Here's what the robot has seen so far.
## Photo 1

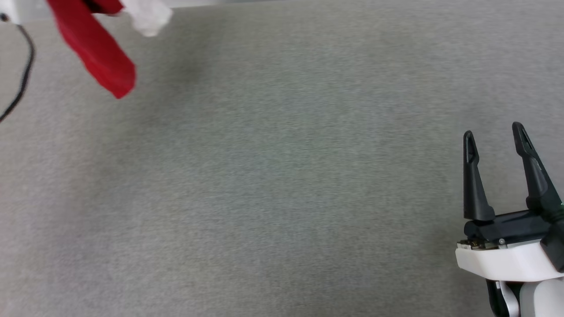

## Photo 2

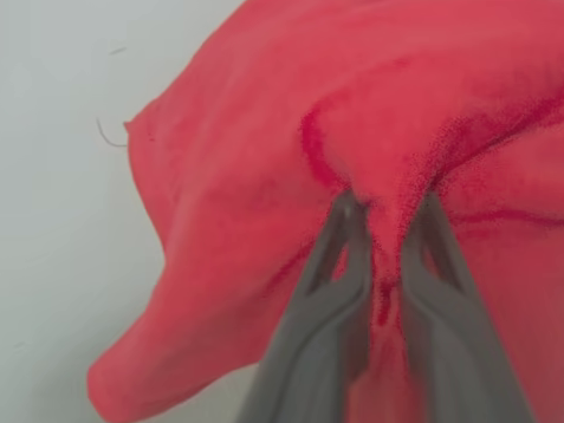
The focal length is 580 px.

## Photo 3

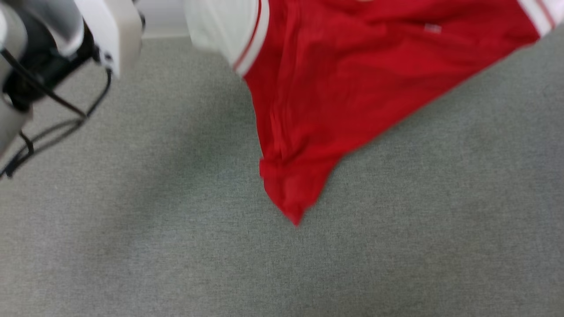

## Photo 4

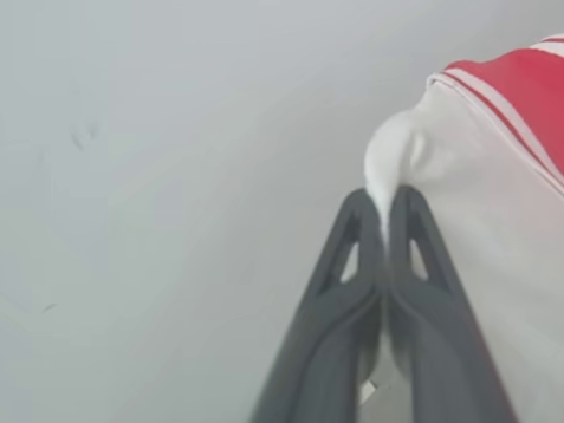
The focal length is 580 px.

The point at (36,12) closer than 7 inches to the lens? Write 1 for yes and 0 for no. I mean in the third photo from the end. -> 0
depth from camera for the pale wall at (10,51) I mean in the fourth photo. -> Approx. 15.3 inches
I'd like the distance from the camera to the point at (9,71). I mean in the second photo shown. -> Approx. 15.7 inches
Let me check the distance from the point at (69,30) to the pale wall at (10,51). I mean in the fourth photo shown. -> Approx. 1.4 inches
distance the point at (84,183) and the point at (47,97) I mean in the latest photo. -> Approx. 2.6 inches
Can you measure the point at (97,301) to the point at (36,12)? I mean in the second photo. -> Approx. 13.0 inches
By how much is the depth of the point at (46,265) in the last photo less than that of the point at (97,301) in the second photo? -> 6.3 inches
